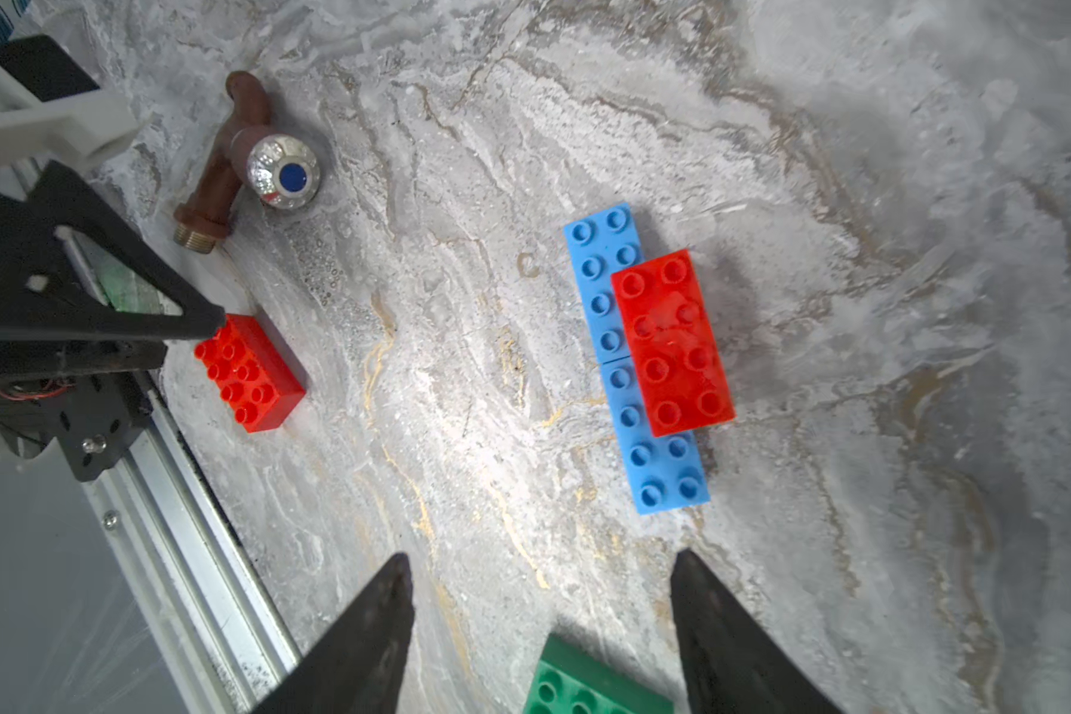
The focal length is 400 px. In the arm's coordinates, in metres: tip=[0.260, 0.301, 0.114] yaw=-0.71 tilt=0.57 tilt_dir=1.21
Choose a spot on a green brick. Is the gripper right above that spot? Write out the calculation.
Green brick: at (577, 685)
Where the gripper would land: (594, 473)
Error right in the picture ~ -0.006 m
Error up in the picture ~ -0.085 m
Picture right, in the arm's axes = (cos(yaw), sin(yaw)) = (cos(-0.71), sin(-0.71)) = (0.758, -0.652)
Picture up, in the arm's axes = (-sin(yaw), cos(yaw)) = (0.652, 0.758)
Move = error right * picture right + error up * picture up = -0.006 * (0.758, -0.652) + (-0.085) * (0.652, 0.758) = (-0.060, -0.061) m
Target = tip + move = (0.260, 0.301) + (-0.060, -0.061) = (0.200, 0.240) m
Length of the move = sqrt((-0.060)**2 + (-0.061)**2) = 0.086 m
Lined up (within 0.02 m)? 0.086 >= 0.02, so no
